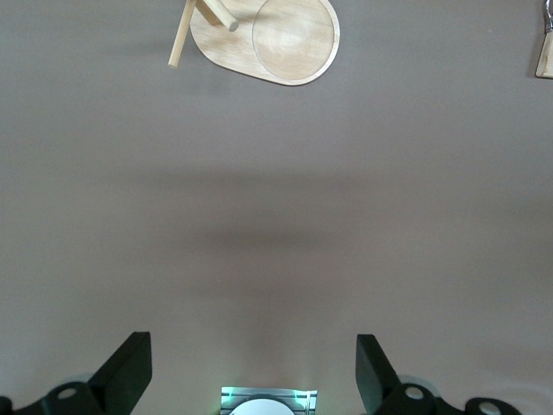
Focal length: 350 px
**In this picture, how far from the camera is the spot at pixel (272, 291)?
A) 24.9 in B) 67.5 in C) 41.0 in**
A) 24.9 in

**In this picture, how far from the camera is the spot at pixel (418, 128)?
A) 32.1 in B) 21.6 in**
B) 21.6 in

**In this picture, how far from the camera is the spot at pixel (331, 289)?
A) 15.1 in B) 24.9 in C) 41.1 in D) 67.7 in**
B) 24.9 in

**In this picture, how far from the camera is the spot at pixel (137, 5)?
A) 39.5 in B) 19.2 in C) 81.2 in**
B) 19.2 in

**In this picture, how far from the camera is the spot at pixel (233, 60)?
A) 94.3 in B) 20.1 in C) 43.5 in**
B) 20.1 in

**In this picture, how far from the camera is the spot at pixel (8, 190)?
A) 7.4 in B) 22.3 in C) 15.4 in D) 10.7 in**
B) 22.3 in

